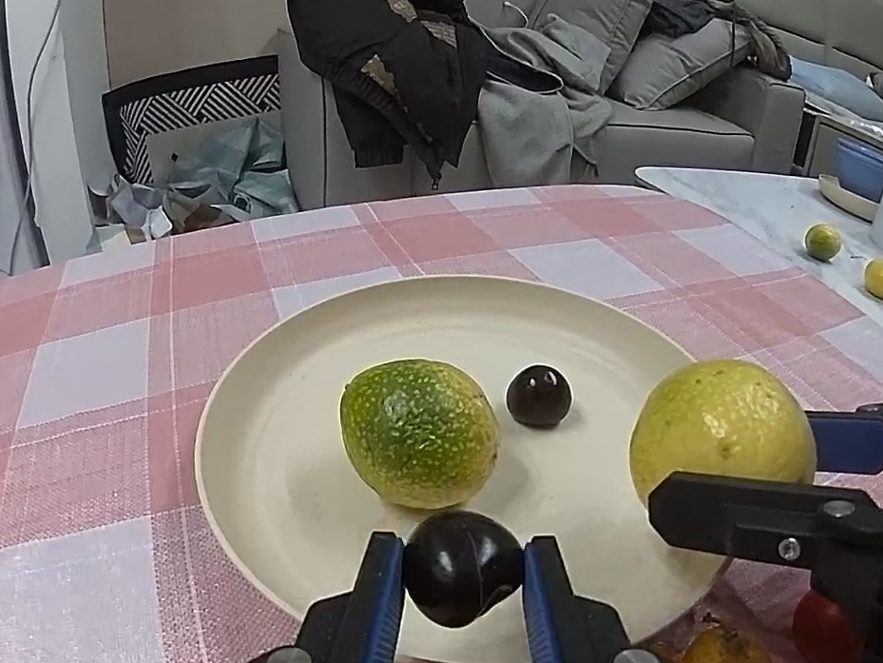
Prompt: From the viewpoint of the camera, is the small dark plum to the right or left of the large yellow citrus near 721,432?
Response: Left

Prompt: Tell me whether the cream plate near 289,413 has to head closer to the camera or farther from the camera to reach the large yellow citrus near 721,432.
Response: Closer

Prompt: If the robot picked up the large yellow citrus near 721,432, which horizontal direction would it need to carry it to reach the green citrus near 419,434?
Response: Left

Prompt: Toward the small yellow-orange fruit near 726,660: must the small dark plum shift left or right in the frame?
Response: Right

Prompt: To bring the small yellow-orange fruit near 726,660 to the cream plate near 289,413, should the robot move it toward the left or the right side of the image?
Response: Left

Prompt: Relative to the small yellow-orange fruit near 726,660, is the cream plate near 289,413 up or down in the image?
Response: Up

